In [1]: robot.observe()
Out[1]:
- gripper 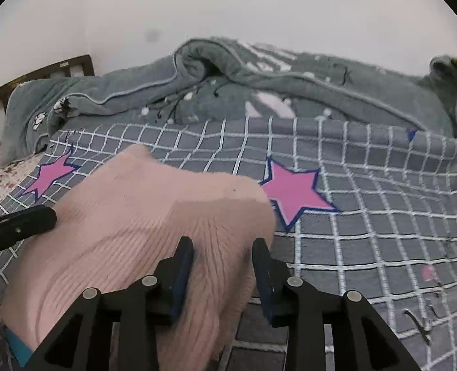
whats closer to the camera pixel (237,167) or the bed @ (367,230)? the bed @ (367,230)
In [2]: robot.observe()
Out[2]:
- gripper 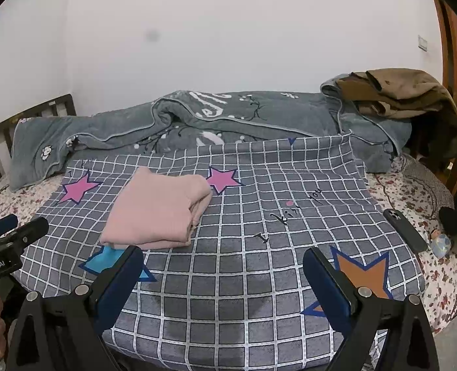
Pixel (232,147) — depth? about 628 millimeters
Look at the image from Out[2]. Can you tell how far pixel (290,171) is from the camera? about 576 millimeters
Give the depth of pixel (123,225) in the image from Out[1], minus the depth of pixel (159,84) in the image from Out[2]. -798 millimeters
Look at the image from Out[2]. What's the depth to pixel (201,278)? about 291 millimeters
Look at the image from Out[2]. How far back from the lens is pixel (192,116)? about 661 millimeters
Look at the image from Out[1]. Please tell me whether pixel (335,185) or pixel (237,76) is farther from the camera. pixel (237,76)
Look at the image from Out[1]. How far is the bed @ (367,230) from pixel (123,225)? about 239 millimeters
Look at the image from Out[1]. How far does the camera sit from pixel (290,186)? about 255 millimeters
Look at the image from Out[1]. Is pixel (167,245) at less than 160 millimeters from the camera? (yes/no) yes
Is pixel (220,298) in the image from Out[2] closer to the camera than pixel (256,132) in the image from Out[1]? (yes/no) yes
